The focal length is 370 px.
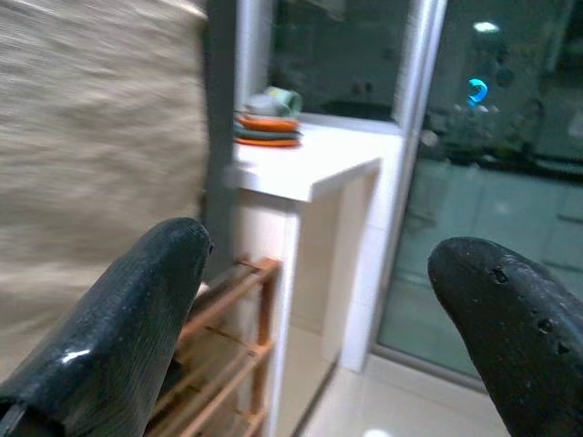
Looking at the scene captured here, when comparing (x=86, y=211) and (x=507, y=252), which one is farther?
(x=86, y=211)

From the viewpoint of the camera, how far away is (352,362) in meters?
1.198

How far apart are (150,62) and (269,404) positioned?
69.7 cm

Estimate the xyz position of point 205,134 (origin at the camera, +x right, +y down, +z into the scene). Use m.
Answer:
(-0.099, -0.098, 0.448)

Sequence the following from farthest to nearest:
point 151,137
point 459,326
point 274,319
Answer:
point 274,319 → point 151,137 → point 459,326

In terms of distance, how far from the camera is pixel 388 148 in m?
1.047

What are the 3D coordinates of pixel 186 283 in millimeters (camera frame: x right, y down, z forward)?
(-23, 16, 85)

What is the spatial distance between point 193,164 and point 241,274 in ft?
0.807

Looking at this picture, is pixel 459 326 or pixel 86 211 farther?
pixel 86 211

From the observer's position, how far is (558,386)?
0.062m

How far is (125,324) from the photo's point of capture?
5.9 cm

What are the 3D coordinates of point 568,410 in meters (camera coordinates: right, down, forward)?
(0.046, 0.032, 0.060)

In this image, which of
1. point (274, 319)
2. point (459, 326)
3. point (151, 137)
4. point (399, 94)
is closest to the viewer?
point (459, 326)

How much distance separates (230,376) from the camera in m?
0.660

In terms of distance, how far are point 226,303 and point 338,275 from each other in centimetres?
44.6

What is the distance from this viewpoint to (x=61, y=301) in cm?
33.1

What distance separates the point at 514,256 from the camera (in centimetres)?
7.3

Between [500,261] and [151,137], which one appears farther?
[151,137]

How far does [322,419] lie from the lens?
3.360 feet

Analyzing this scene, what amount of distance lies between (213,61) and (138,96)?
0.120 m

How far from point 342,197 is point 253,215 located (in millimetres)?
269

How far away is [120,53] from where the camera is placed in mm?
333

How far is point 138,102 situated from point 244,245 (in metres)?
0.373
